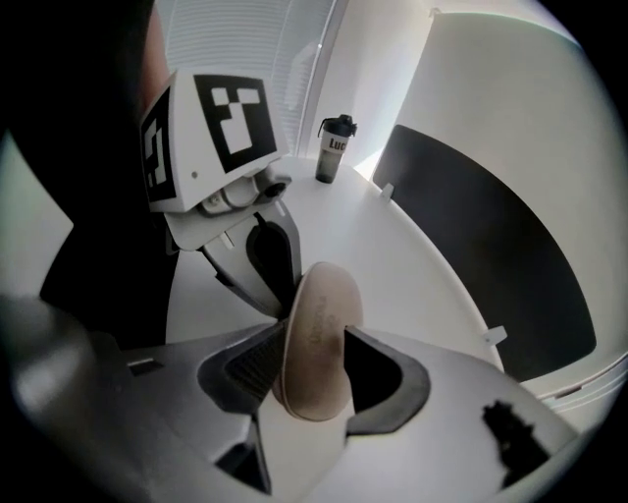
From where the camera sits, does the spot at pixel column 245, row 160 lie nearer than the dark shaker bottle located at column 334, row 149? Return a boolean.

True

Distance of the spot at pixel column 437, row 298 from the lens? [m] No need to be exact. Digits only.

0.26

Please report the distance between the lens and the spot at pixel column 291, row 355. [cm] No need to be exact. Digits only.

10

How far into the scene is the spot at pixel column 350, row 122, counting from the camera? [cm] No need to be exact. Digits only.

33

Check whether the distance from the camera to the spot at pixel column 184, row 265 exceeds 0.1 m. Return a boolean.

True

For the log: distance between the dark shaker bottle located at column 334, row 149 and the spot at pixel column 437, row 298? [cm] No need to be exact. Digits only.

47

